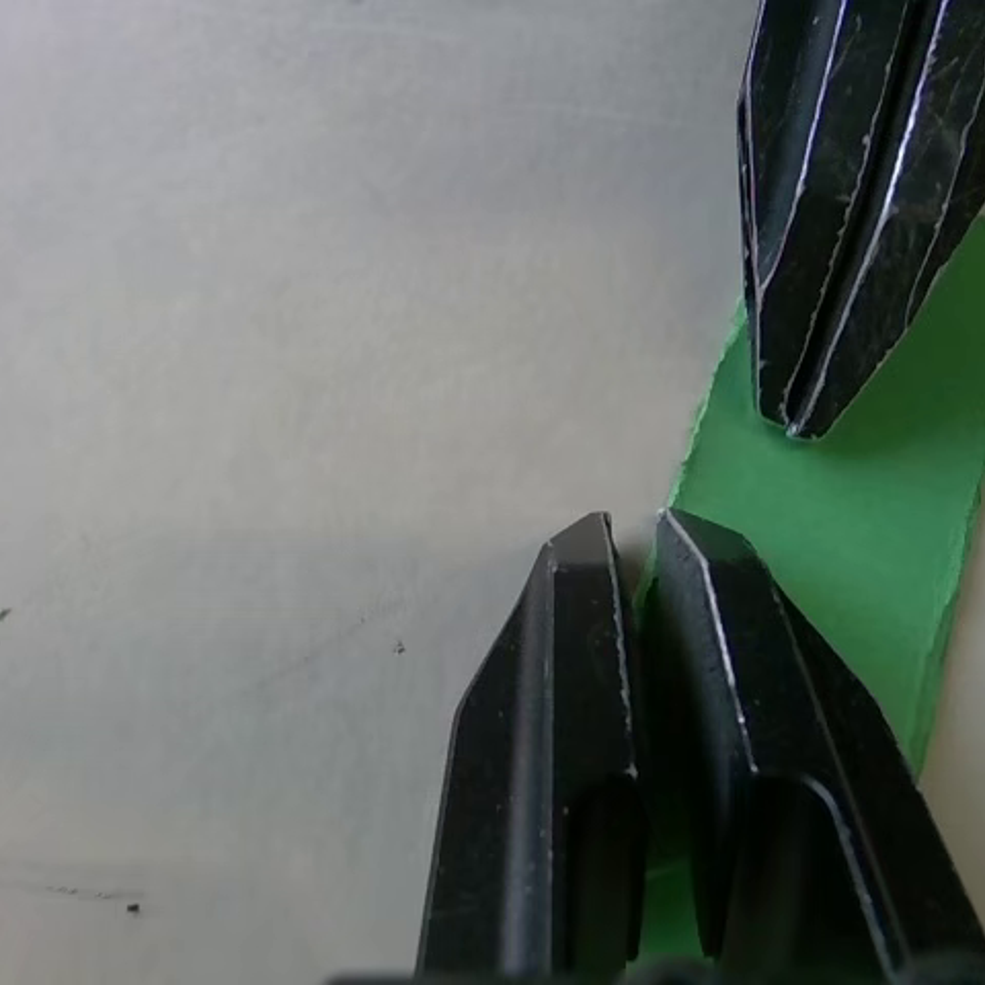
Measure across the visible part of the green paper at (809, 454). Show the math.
Actual size ≈ 3.6 cm
Opposite edges: (696, 427), (979, 496)
Size in pixels = √((979 − 696)² + (496 − 427)²) = 291 px
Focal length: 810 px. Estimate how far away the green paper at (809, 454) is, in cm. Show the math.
Depth = focal length × actual size / size in pixels = 810 × 3.6 / 291 = 10.0 cm
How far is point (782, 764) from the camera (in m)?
0.061
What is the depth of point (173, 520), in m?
0.108
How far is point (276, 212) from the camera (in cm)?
12.5
